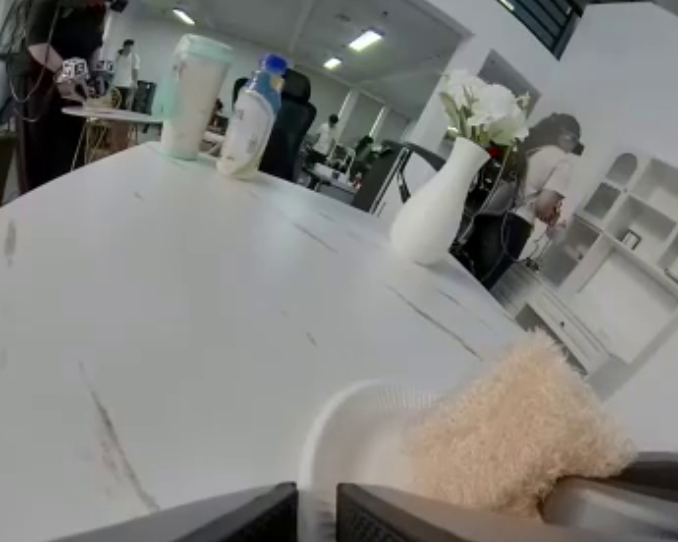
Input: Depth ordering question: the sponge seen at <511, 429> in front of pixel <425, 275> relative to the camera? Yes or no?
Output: yes
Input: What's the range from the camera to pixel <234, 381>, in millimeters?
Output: Pixel <234, 381> sits about 133 mm away.
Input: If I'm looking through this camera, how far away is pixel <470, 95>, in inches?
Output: Estimated at 15.2 in.
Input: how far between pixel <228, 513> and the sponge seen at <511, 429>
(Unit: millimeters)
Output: Roughly 107 mm.
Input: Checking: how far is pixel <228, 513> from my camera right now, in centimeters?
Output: It's about 6.7 cm away.
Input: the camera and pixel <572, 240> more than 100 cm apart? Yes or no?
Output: yes
